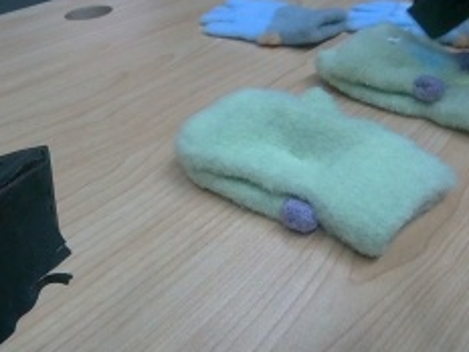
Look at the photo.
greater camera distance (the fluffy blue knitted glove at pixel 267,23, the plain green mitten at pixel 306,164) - The fluffy blue knitted glove
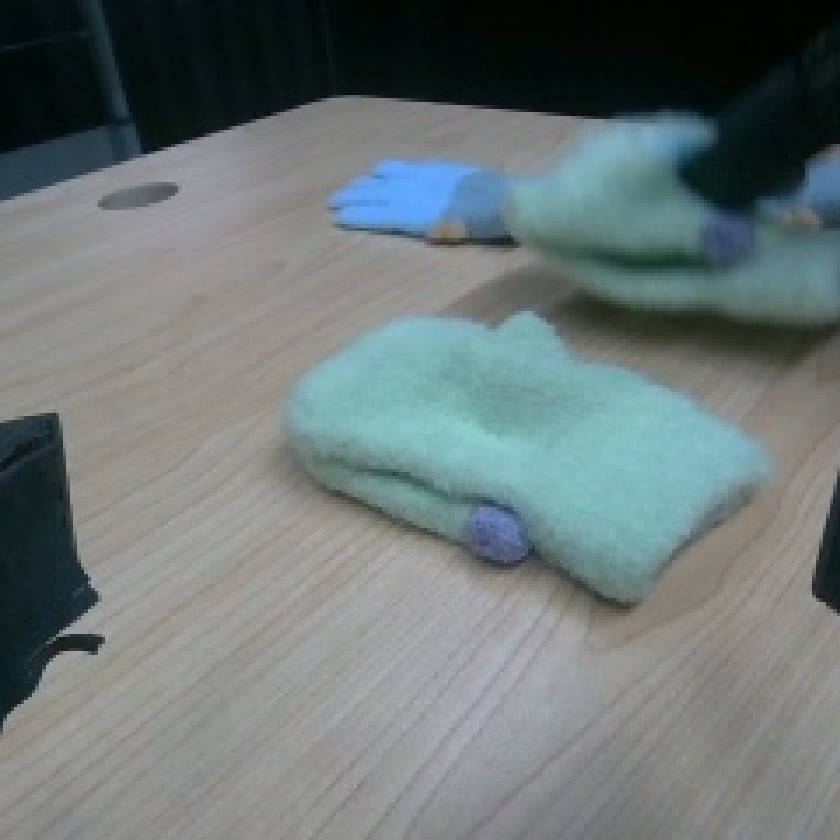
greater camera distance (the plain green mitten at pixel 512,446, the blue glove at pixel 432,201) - The blue glove
